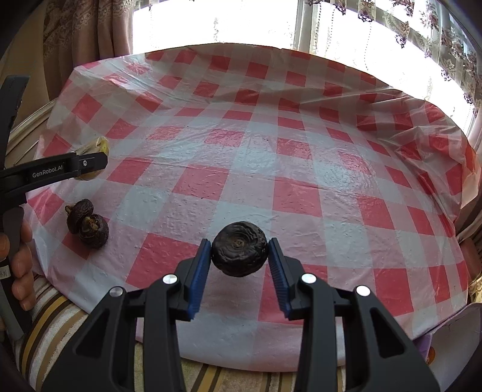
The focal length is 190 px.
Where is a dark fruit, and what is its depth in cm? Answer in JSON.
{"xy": [239, 249], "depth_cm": 11.3}
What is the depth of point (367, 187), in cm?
23.3
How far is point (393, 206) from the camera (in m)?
0.208
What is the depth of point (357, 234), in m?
0.174
